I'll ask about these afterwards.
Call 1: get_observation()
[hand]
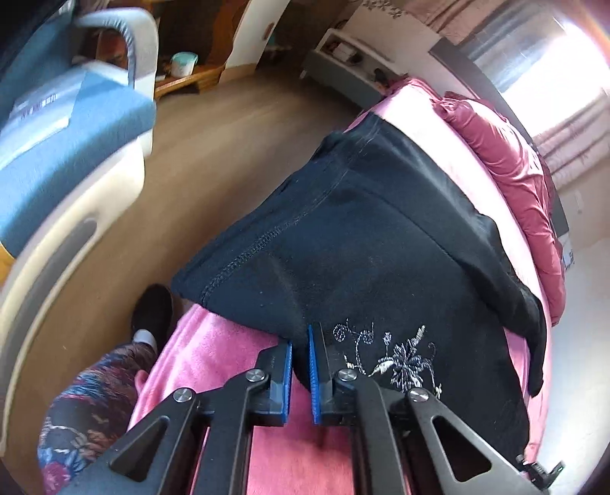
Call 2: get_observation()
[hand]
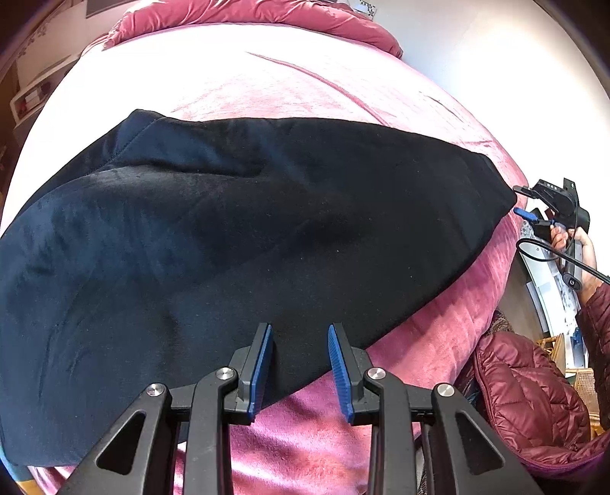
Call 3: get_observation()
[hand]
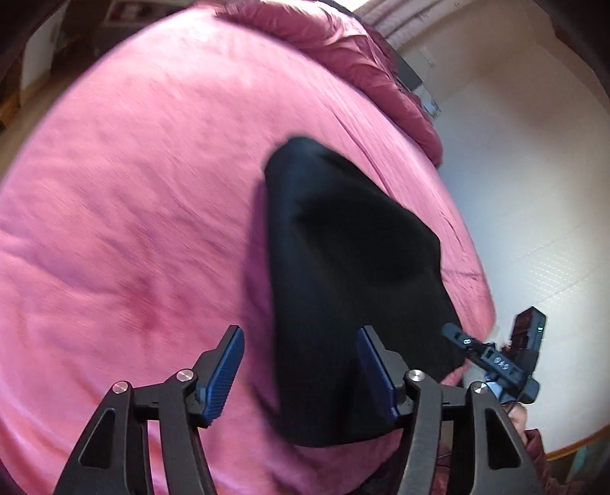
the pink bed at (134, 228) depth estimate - 14.0 cm
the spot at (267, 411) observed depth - 14.6 cm
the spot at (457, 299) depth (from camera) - 51.6 cm
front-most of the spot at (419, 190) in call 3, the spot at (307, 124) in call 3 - The spot at (307, 124) in call 3
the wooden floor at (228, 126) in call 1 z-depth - 77.5 cm
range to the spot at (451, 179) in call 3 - 167.5 cm
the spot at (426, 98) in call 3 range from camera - 163.1 cm
